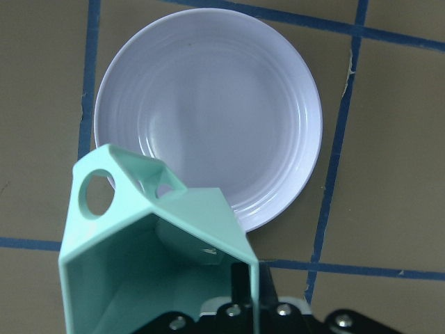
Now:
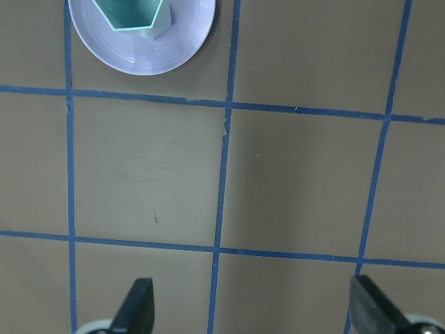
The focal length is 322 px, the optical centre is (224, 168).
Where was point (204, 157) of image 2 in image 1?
out of view
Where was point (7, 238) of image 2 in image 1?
out of view
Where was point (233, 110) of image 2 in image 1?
[318, 273]
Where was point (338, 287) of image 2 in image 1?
out of view
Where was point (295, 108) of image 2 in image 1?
[400, 271]
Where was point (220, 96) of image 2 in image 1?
[304, 255]
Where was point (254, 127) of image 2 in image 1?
[345, 296]
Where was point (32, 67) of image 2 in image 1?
[19, 210]
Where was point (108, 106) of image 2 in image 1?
hidden
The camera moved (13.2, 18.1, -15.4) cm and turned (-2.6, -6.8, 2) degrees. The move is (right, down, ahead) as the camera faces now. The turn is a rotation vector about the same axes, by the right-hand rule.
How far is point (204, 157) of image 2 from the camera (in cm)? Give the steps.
Match in image 1: out of view, so can't triangulate
Depth ≈ 50.7 cm
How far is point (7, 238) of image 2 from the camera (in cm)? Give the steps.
Match in image 1: out of view, so can't triangulate
Depth ≈ 54.0 cm
